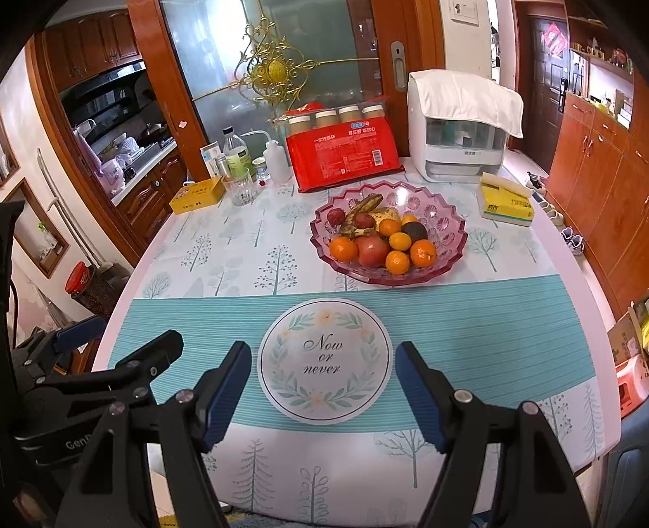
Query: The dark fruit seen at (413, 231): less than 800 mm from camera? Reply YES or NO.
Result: YES
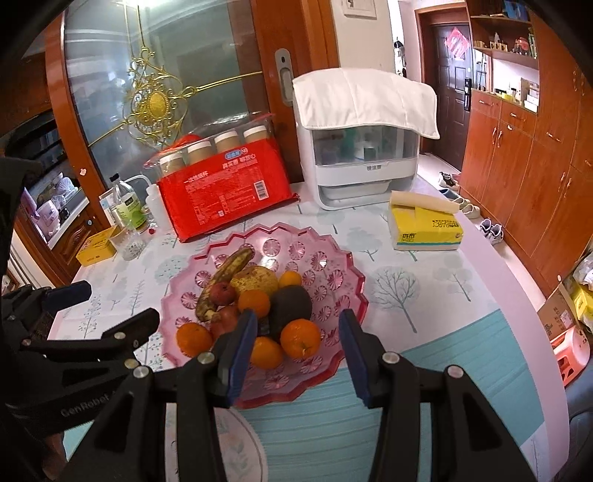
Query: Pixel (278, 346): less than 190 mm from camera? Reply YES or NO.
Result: NO
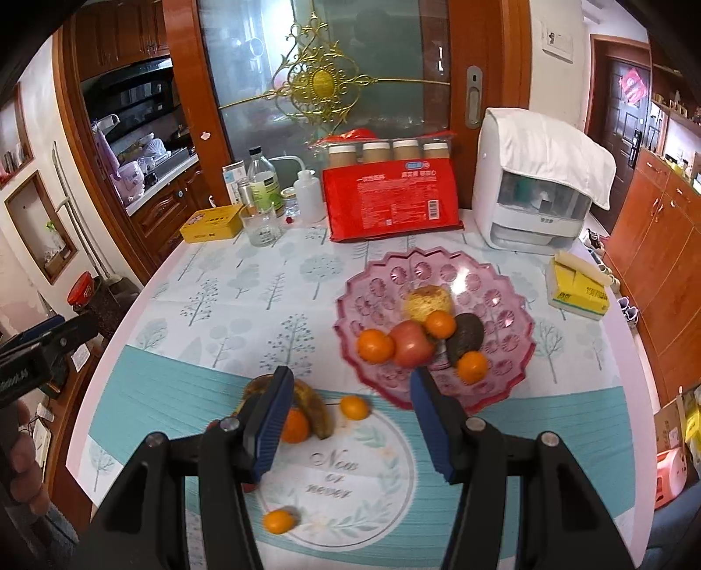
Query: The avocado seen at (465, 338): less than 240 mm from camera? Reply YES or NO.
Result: NO
